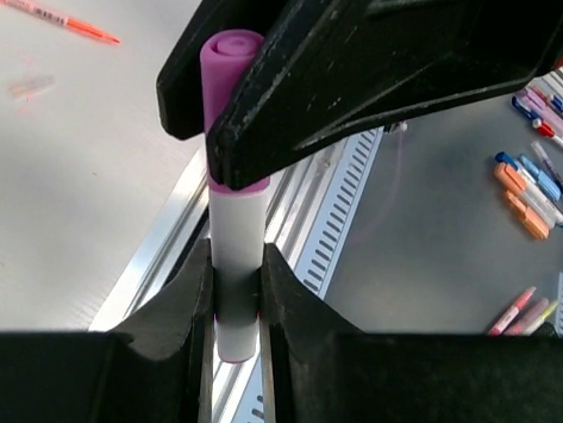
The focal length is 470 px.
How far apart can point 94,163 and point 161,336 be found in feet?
1.055

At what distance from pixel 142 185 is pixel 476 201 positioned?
0.429m

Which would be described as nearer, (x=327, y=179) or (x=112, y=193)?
(x=112, y=193)

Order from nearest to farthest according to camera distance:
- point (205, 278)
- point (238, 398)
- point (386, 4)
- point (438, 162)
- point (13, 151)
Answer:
1. point (386, 4)
2. point (205, 278)
3. point (13, 151)
4. point (238, 398)
5. point (438, 162)

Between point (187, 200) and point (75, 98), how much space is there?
0.410 feet

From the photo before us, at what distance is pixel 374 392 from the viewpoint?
33 mm

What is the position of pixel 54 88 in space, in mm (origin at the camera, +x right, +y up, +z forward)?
(-183, 99, 356)

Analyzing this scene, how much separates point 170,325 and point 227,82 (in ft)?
0.138

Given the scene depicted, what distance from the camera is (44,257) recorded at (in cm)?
32.5

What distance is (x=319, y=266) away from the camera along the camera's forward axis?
17.81 inches

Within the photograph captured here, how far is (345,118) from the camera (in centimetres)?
9.1

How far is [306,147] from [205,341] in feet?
0.134

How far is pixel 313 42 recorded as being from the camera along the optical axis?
0.229 feet

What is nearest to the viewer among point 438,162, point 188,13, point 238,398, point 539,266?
point 238,398

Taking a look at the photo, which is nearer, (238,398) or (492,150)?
(238,398)

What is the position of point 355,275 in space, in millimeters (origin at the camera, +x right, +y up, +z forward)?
(73, -64, 473)

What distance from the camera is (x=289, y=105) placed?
0.246 feet

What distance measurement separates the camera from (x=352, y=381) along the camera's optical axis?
0.116 feet

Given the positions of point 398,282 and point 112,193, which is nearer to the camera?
point 112,193

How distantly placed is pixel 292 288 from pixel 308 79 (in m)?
0.046

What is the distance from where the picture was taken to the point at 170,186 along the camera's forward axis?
1.285 feet

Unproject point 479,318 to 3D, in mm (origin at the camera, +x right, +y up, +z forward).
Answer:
(225, -122, 551)

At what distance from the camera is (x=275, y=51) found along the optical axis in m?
0.070
